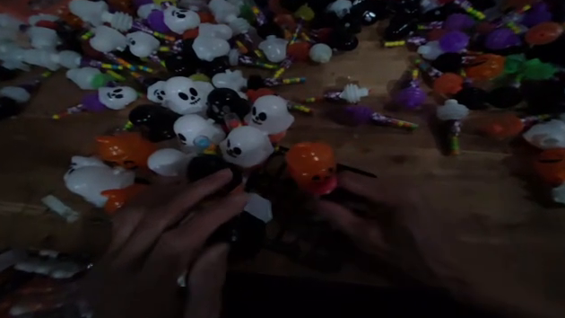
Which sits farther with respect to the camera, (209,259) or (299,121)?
(299,121)

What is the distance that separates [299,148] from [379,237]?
0.097m

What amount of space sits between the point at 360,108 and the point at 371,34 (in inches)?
7.40

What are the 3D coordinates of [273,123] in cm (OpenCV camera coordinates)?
(-0.7, -3.9, 22.3)

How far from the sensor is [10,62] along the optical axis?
0.410 m

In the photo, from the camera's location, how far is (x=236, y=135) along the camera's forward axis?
7.92 inches

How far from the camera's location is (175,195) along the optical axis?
0.166 m

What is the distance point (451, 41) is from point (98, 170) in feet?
1.345

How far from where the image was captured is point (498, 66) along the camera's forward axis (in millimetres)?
313

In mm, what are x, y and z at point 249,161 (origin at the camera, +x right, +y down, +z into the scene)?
(-24, 2, 214)

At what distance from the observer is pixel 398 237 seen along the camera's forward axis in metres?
0.193

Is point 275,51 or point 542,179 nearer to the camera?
point 542,179

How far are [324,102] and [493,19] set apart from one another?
0.275 metres

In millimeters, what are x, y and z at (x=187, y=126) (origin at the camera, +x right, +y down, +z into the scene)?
(-75, -34, 221)

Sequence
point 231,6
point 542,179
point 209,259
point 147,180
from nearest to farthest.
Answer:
point 209,259 < point 147,180 < point 542,179 < point 231,6

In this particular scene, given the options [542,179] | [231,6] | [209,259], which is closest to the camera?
[209,259]

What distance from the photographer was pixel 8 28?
0.441 meters

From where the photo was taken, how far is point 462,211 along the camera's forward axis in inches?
10.98

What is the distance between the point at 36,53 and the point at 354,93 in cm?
42.0

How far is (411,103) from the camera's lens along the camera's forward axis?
0.315 m

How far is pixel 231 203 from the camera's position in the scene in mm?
162

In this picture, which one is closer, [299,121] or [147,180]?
[147,180]

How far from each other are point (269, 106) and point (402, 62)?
0.842 ft
